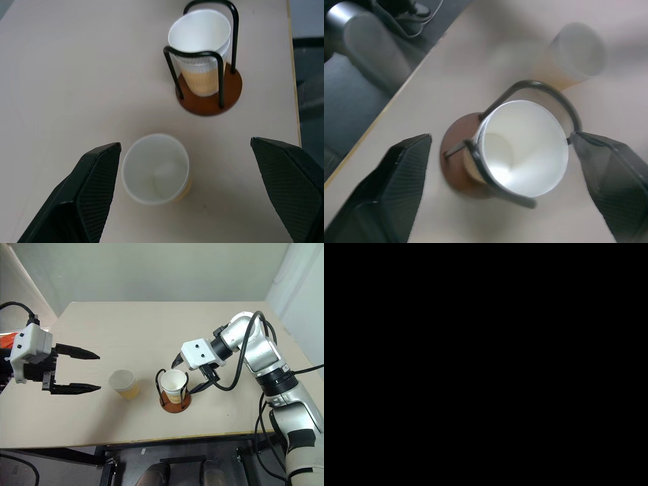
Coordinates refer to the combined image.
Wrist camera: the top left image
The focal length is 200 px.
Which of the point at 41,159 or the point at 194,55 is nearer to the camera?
the point at 194,55

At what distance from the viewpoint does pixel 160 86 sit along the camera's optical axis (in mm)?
338

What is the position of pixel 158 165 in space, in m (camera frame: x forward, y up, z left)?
(0.267, -0.058, 0.004)

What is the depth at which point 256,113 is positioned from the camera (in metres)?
0.282

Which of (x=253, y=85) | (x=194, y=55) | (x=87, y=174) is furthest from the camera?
(x=253, y=85)

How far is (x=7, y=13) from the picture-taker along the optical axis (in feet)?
1.872

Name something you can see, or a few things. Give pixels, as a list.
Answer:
- wire cup holder (208,96)

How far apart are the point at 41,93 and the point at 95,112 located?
0.459ft

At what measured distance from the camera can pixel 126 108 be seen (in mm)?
338

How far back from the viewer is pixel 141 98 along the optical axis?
33.7 centimetres

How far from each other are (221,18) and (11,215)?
0.421 metres

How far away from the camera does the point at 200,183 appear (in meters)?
0.266

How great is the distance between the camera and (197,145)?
28.6cm

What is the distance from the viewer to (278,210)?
0.267ft

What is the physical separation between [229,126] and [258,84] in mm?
79

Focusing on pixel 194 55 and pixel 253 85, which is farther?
pixel 253 85

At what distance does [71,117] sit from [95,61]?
0.124 m

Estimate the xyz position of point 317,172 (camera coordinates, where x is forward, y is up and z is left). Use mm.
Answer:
(65, -17, -51)
